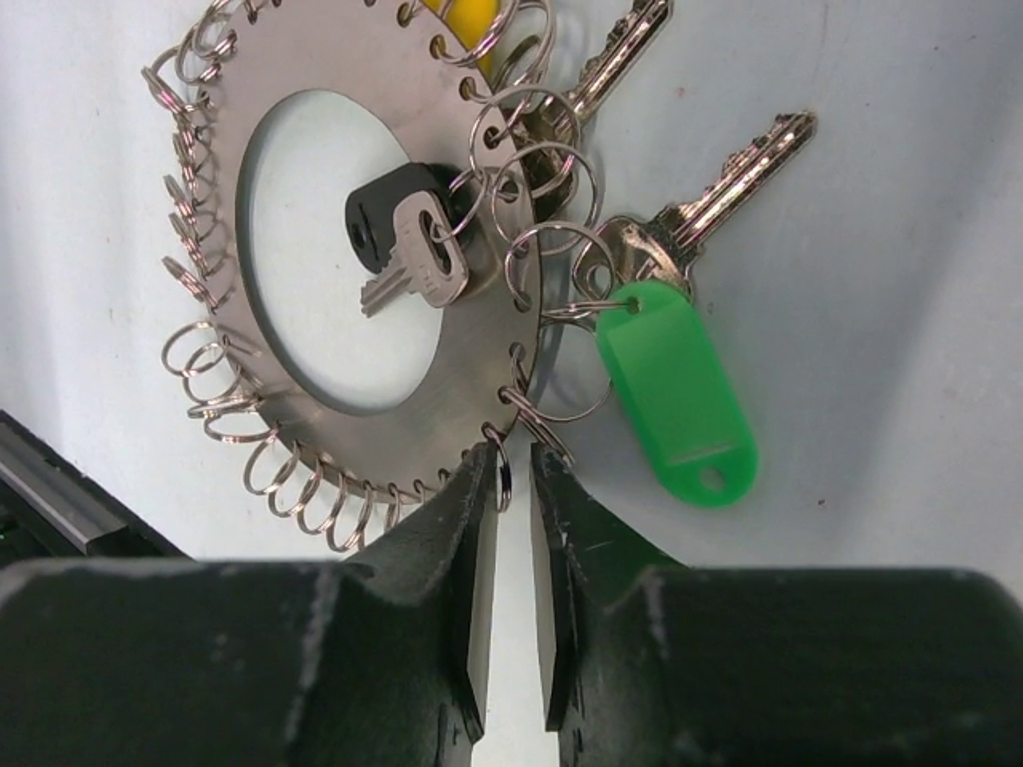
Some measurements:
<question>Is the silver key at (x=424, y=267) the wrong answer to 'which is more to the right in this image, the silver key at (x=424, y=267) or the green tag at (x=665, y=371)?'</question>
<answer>yes</answer>
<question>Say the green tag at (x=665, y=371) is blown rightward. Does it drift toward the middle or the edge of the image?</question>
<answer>the edge</answer>
